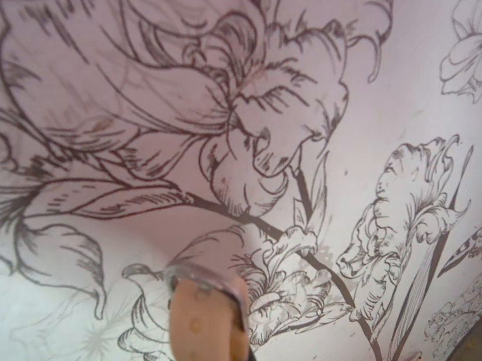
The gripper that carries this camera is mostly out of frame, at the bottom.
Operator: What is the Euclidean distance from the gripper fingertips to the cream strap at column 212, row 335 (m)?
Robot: 0.03 m
